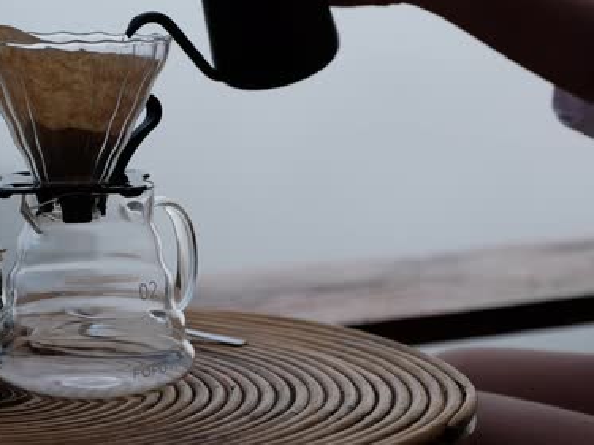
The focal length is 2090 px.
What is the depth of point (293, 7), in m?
1.253
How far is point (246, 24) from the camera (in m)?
1.253
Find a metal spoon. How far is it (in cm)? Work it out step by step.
Location: (216, 338)
Opposite edges: (186, 331), (246, 344)
Apparent span = sqrt((246 - 186)**2 + (344 - 331)**2) = 61 px
Physical span ~ 4.0 cm
Distance = focal length * physical span / apparent span = 2090 * 4.0 / 61 = 137.0 cm
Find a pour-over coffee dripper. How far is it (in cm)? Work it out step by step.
Location: (86, 217)
Opposite edges: (64, 34), (105, 395)
Apparent span = sqrt((105 - 64)**2 + (395 - 34)**2) = 363 px
Physical span ~ 21.1 cm
Distance = focal length * physical span / apparent span = 2090 * 21.1 / 363 = 121.5 cm
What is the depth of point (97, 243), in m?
1.220
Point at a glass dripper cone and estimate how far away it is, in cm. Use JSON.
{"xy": [68, 95], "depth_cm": 117.9}
